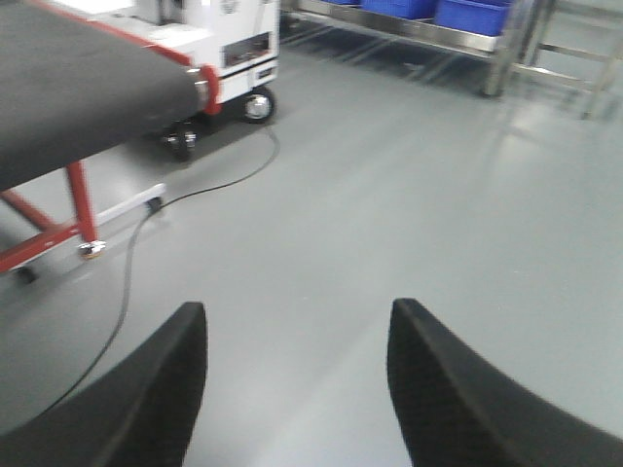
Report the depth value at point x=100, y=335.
Somewhere near 133.2 cm.

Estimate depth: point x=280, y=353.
Somewhere near 131.0 cm.

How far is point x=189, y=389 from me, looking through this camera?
It's roughly 10.0 cm from the lens.

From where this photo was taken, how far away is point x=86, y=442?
The camera is 6.2 cm from point x=86, y=442.

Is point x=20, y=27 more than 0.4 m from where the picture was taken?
Yes.

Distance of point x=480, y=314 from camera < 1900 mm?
Yes.

